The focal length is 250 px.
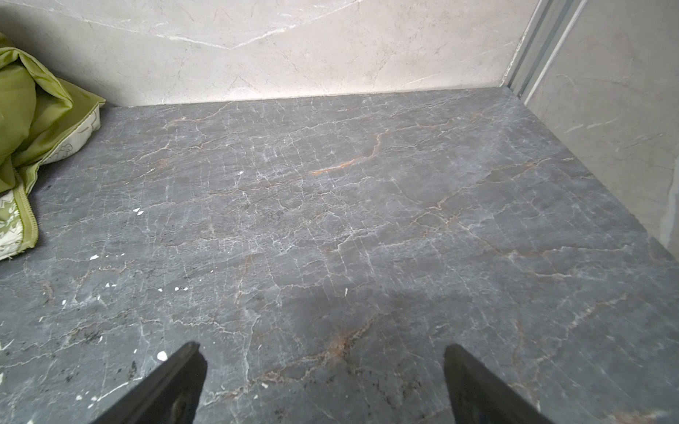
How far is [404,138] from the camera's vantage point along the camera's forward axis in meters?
0.306

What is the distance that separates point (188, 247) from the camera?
21.2 cm

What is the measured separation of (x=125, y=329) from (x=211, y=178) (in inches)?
5.98

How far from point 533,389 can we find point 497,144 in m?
0.234

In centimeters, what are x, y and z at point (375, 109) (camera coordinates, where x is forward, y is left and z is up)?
(34.9, -4.9, 13.6)

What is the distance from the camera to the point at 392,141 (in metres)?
0.304

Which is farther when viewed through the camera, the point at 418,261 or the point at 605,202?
the point at 605,202

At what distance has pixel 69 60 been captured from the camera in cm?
34.5

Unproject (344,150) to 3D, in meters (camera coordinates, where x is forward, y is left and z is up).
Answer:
(0.295, -0.004, 0.069)

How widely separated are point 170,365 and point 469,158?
303 mm

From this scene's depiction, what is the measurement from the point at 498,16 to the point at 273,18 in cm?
31.0

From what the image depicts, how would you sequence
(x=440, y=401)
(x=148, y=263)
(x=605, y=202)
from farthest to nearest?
(x=605, y=202), (x=148, y=263), (x=440, y=401)

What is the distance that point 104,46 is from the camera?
33.6cm

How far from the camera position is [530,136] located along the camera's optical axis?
0.305 metres

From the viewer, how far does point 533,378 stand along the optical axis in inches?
6.23

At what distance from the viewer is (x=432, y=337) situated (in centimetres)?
17.1

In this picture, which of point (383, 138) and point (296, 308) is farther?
point (383, 138)

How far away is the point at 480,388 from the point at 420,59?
413 mm

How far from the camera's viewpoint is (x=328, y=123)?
330mm

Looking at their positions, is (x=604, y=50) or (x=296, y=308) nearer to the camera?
(x=296, y=308)

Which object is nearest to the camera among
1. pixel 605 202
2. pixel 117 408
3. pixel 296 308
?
pixel 117 408

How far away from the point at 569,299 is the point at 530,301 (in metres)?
0.029

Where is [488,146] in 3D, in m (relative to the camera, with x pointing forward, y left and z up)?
(0.294, -0.170, 0.071)
